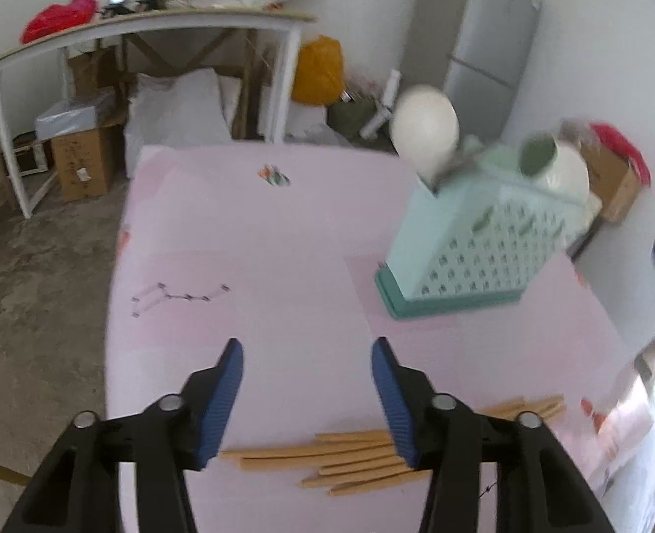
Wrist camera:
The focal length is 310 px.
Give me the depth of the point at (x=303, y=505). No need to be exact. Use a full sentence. The point at (x=303, y=505) lies at roughly 132 mm from the camera.
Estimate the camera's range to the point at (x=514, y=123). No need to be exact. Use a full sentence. The point at (x=514, y=123) appears at a camera distance of 1670 mm.
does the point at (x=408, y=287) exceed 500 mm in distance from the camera No
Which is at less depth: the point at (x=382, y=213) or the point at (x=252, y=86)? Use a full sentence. The point at (x=382, y=213) and the point at (x=252, y=86) differ in depth, and the closer of them is the point at (x=382, y=213).
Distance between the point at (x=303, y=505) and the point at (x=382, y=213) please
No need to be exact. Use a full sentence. The estimated distance from the point at (x=382, y=213) to the point at (x=303, y=505) is 321 mm.
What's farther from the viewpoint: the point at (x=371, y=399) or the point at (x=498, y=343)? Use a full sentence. Seen from the camera, of the point at (x=371, y=399) and the point at (x=498, y=343) the further one is the point at (x=498, y=343).
